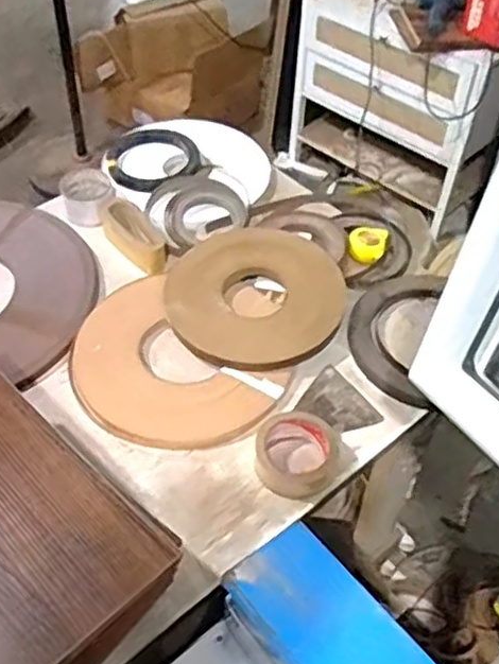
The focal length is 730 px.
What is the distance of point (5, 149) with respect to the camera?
273.4 cm

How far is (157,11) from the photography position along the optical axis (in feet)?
8.704

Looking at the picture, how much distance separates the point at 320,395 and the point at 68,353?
1.130 ft

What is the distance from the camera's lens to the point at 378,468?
4.200 ft

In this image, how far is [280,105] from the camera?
2.715 metres

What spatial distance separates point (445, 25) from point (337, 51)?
41.5cm

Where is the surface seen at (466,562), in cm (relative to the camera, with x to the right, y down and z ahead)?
(49.3, 52.5, 164.8)

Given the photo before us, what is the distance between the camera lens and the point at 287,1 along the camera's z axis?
2.407 metres

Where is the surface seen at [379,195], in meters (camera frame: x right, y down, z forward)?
(0.454, -0.475, 2.571)

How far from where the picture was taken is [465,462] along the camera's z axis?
68.54 inches

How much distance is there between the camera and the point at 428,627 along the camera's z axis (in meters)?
1.600

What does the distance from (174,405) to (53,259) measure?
0.327 metres

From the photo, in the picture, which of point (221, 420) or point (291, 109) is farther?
point (291, 109)

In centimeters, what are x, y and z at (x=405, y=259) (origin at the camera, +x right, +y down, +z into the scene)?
(23.9, -11.1, 112.8)

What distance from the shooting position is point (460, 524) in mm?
1750

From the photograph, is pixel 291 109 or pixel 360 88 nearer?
pixel 360 88

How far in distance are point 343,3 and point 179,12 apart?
663 mm

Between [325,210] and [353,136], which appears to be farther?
[353,136]

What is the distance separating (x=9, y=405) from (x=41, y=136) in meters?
2.172

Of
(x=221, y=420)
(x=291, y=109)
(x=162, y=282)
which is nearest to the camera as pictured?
(x=221, y=420)

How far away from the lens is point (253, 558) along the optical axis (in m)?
0.697

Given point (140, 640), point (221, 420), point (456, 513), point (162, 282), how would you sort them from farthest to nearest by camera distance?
point (456, 513), point (162, 282), point (221, 420), point (140, 640)

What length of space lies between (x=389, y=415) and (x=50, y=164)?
2074mm
